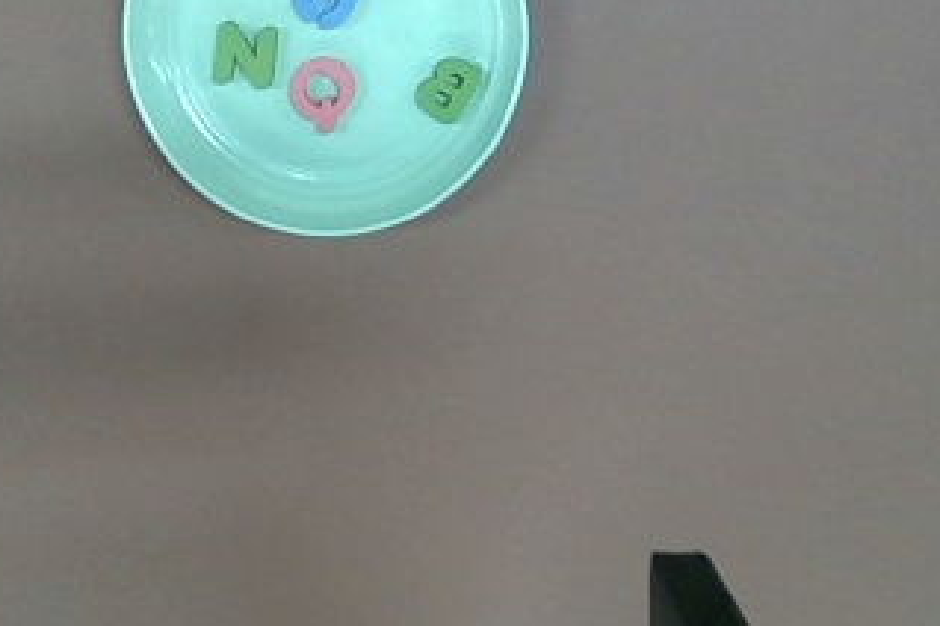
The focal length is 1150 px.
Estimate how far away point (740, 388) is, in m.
0.612
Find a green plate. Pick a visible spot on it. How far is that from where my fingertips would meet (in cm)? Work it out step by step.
Where the fingertips would meet: at (312, 577), depth ≈ 16.4 cm
Green plate: at (323, 193), depth ≈ 58.5 cm
Ahead = object depth − fingertip depth = 58.5 − 16.4 = 42.1 cm
Right of the fingertips ≈ -2.2 cm
Down from the fingertips ≈ -4.3 cm
Total distance = √(ahead² + right² + down²) = √(42.1² + (-2.2)² + (-4.3)²) = 42.4 cm
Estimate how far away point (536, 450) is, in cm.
62.1
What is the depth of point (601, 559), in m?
0.631
